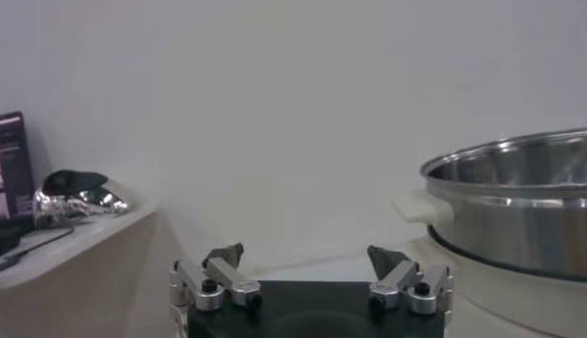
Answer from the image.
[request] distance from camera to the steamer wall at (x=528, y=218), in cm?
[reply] 24.4
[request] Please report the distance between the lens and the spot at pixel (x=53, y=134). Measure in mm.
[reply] 722
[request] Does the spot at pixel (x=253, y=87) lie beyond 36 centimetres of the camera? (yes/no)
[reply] yes
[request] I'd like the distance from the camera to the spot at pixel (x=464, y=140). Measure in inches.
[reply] 25.7
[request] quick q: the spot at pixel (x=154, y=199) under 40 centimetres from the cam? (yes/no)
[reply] no
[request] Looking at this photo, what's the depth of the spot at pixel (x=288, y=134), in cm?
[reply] 67.8
